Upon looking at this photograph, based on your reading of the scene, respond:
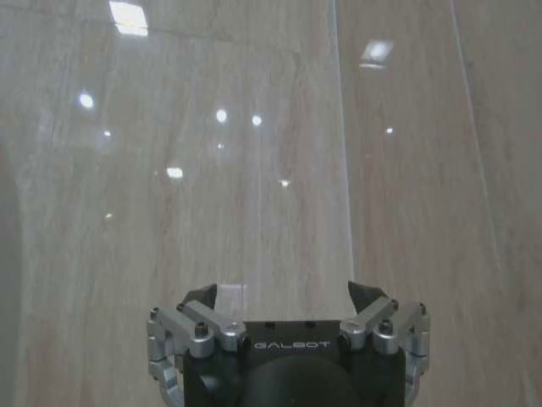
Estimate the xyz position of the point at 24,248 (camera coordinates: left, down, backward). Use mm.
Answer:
(278, 31, -300)

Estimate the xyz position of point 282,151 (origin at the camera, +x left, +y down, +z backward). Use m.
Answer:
(-0.010, -0.062, -0.378)

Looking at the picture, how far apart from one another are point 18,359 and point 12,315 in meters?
0.04

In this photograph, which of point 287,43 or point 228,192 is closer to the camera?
point 228,192

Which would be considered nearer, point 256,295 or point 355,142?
point 256,295

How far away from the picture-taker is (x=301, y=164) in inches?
14.84

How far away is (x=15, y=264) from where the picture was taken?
291 mm

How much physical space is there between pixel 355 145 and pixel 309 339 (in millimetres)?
306

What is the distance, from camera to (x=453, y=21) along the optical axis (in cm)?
25.9

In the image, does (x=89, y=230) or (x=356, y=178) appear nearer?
(x=89, y=230)

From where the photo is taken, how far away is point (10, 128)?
0.33 metres

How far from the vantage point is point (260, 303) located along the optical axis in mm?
315

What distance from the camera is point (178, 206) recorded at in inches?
13.00

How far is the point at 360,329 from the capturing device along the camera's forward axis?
122 millimetres

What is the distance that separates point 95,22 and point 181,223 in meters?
0.27

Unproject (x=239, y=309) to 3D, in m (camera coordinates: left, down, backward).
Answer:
(0.041, 0.083, -0.312)

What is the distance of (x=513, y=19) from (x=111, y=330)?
0.42 meters

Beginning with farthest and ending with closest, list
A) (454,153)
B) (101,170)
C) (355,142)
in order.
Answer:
(355,142)
(101,170)
(454,153)

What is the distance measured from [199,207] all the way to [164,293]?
0.277ft

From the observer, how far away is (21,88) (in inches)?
13.59

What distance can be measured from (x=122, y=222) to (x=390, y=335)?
0.990 feet

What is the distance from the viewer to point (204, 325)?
0.412 feet

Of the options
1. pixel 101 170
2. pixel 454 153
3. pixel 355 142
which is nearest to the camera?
pixel 454 153
